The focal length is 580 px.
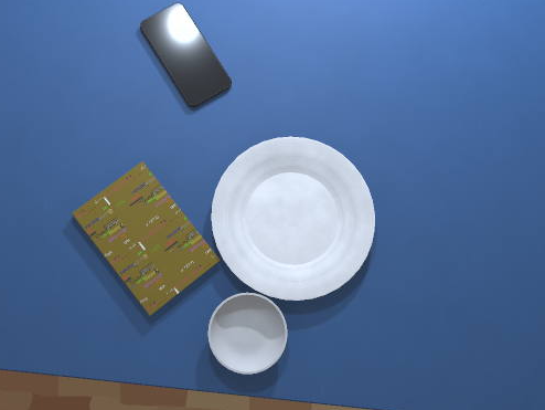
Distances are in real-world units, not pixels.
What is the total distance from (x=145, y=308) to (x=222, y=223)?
160mm

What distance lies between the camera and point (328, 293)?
827 millimetres

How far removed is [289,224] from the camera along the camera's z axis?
0.851 meters

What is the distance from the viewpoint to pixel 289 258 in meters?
0.843

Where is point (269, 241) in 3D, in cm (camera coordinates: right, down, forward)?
(-0.4, 5.3, 84.3)

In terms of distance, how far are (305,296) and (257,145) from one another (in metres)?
0.228

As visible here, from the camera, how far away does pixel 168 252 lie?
2.666ft

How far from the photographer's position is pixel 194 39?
0.877 meters

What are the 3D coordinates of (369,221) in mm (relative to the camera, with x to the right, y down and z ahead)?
(140, 24, 854)

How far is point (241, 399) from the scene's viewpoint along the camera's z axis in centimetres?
149.9

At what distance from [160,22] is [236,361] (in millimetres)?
512

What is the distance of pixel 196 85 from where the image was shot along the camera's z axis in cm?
86.5

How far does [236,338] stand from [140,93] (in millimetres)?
386

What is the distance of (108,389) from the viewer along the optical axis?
1.460m

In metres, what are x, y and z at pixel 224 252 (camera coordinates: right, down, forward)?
(-0.068, 0.067, 0.819)

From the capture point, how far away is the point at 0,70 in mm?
838

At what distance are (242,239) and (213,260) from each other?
51 millimetres
